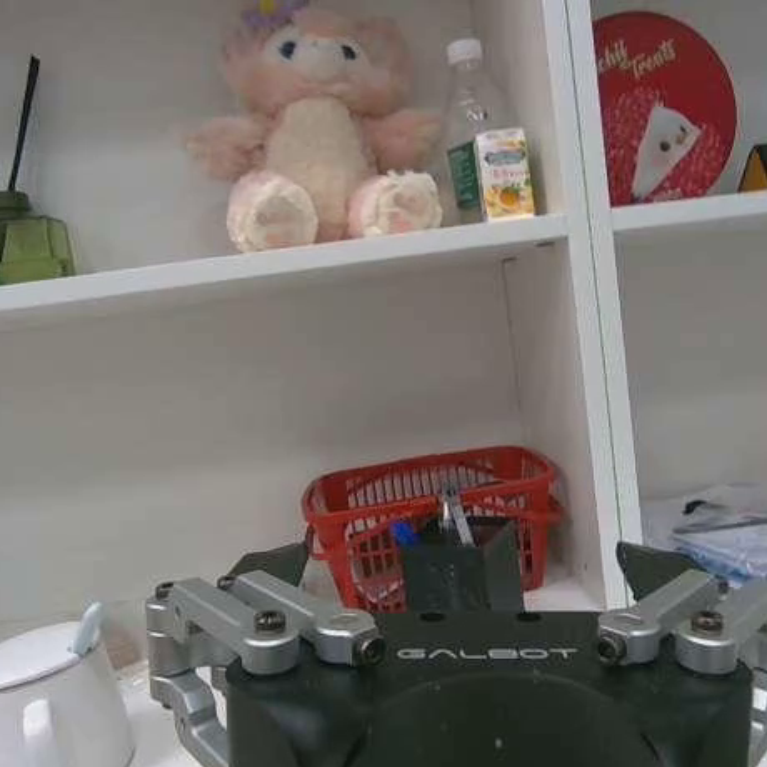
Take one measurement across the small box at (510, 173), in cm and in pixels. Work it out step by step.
Physical size: about 4.1 cm
Edge pixels: (481, 177), (529, 171)
Size in the image = sqrt((529 - 481)^2 + (177 - 171)^2) = 48 px
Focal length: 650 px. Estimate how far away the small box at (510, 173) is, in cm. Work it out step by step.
Depth = focal length * physical size / size in the image = 650 * 4.1 / 48 = 55.5 cm
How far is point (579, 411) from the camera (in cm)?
56.1
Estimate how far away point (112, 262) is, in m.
0.706
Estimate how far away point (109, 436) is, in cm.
72.9
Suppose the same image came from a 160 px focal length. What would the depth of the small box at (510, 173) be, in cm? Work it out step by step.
Depth = focal length * physical size / size in the image = 160 * 4.1 / 48 = 13.7 cm
